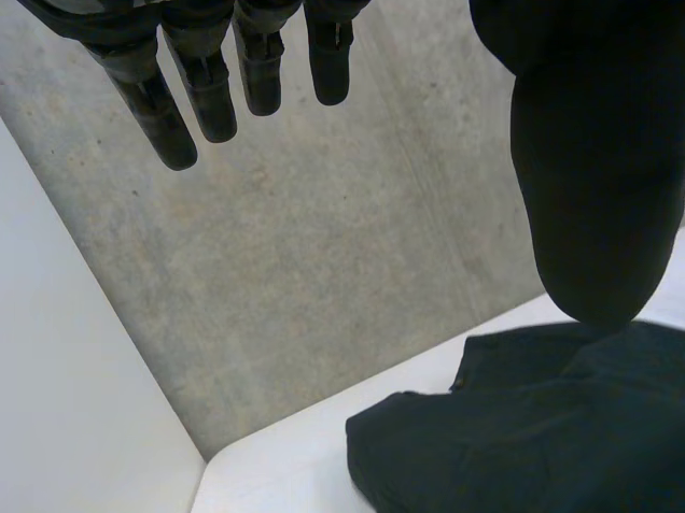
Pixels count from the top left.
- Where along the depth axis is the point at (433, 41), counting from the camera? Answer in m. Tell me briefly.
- Close to 0.693 meters.
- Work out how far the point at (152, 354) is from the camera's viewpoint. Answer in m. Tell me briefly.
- Roughly 0.728 meters from the viewpoint.
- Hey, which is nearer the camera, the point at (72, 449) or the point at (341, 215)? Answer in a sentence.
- The point at (72, 449) is in front.
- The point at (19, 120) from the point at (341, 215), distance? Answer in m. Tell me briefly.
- Estimated: 0.522 meters.
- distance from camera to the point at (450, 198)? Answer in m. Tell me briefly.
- 0.739 meters.
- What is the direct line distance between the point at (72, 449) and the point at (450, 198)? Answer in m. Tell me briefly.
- Around 0.650 meters.
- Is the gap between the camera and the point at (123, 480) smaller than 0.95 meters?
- Yes.
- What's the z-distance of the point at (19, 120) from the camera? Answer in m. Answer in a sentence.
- It's roughly 0.651 meters from the lens.
